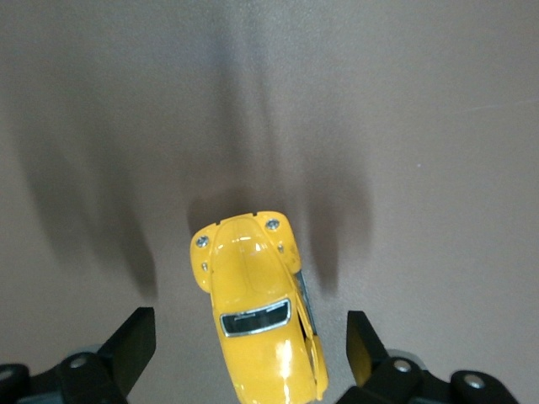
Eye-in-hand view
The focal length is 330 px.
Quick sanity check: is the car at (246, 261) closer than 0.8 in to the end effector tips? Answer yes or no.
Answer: No
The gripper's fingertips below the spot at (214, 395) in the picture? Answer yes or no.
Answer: No
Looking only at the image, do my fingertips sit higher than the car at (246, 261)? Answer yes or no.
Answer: No
